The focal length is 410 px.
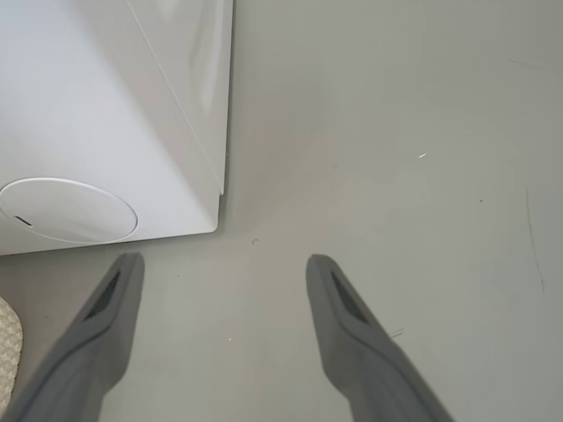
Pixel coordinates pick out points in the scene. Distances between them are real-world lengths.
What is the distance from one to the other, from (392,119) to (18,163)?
31.5 centimetres

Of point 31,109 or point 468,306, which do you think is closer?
point 31,109

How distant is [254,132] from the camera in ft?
1.378

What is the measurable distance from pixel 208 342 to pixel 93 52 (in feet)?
0.773

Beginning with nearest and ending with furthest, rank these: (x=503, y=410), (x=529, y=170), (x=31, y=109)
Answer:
(x=31, y=109), (x=503, y=410), (x=529, y=170)

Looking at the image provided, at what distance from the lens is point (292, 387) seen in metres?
0.304

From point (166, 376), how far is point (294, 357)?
4.05 inches

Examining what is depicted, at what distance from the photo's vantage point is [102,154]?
243 millimetres

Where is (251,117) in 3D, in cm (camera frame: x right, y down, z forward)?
(-3.1, -9.8, 43.0)

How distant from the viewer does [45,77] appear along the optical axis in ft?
0.612

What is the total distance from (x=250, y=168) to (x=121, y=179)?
0.155 m

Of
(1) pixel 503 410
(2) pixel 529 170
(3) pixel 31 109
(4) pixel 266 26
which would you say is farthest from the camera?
(4) pixel 266 26

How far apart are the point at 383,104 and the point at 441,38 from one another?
9.6 cm

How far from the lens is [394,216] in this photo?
13.89 inches

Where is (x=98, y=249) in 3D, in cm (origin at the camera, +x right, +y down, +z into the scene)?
(-17.9, 3.8, 38.3)

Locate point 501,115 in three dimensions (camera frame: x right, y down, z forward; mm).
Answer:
(184, -81, 377)

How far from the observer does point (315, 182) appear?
380 mm

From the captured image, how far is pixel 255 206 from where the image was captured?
379 mm

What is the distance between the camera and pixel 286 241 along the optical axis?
0.358m

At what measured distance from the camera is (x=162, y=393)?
315 millimetres

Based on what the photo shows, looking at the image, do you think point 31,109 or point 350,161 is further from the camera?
point 350,161

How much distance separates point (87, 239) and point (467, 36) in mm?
409

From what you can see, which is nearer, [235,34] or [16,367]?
[16,367]
